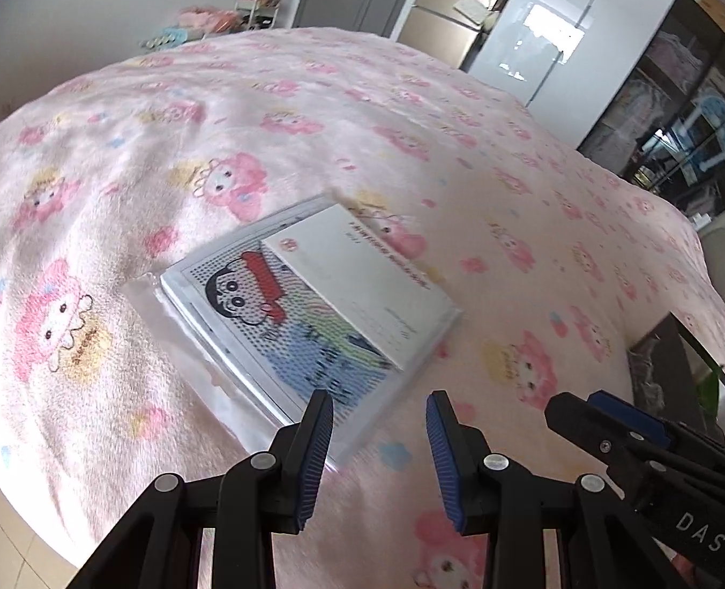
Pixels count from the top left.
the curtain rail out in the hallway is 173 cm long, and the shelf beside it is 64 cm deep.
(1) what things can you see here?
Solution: there's a pink printed blanket, a wrapped cartoon picture, a flat white box or card, a black gripper, a dark open box at the right and some cabinets at the back.
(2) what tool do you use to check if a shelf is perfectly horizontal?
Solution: a spirit level
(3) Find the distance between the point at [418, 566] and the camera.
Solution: about 0.140 m
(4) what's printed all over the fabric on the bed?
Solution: pink cartoon characters
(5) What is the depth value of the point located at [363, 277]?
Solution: about 0.252 m
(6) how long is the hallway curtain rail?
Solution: the hallway curtain rail is 173 cm long.
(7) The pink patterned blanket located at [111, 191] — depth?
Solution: about 0.218 m
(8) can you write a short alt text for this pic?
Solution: a black gripper reaches toward a cartoon picture in clear wrapping with a white box on top, all lying on a soft printed cover.
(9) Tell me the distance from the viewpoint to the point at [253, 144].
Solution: about 0.320 m
